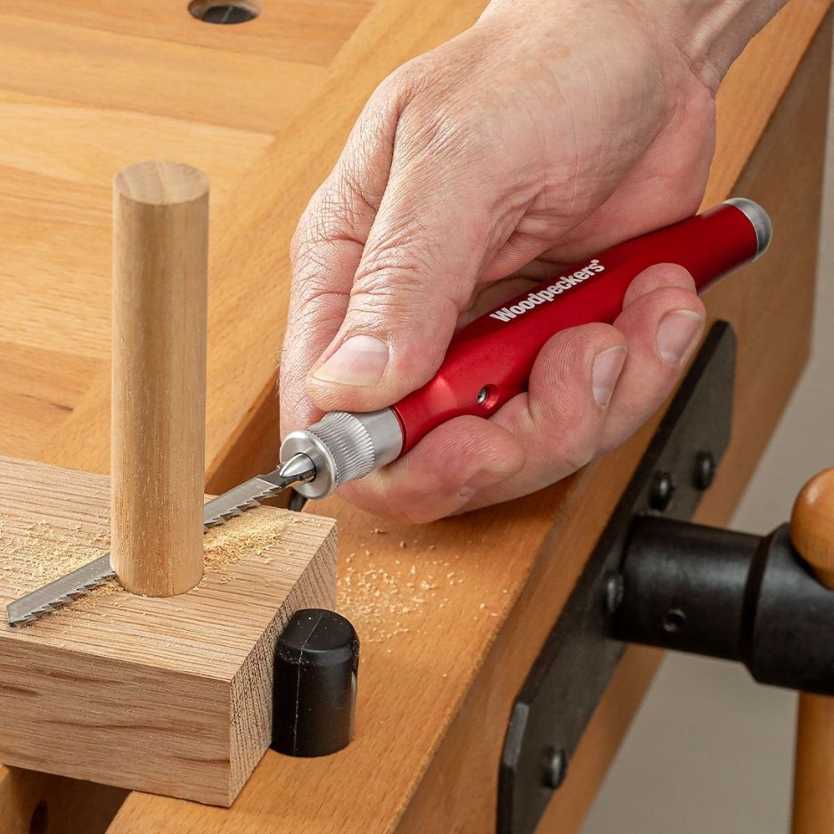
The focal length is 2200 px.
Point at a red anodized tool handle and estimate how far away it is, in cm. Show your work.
Position in the image: (573, 304)
Opposite edges: (396, 413), (757, 205)
Size in the image = sqrt((757 - 396)^2 + (413 - 205)^2) = 417 px
Actual size ≈ 10.8 cm
Depth = focal length * actual size / size in the image = 2200 * 10.8 / 417 = 57.0 cm
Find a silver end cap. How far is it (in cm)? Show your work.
Position in the image: (344, 448)
Opposite edges: (282, 462), (400, 429)
Size in the image = sqrt((400 - 282)^2 + (462 - 429)^2) = 123 px
Actual size ≈ 2.9 cm
Depth = focal length * actual size / size in the image = 2200 * 2.9 / 123 = 51.9 cm
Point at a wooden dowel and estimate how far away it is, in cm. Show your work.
Position in the image: (160, 376)
Opposite edges: (157, 593), (160, 162)
Size in the image = sqrt((160 - 157)^2 + (593 - 162)^2) = 431 px
Actual size ≈ 8.6 cm
Depth = focal length * actual size / size in the image = 2200 * 8.6 / 431 = 43.9 cm
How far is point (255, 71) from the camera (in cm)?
70.9
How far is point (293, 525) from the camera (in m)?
0.494
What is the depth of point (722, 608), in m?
0.606
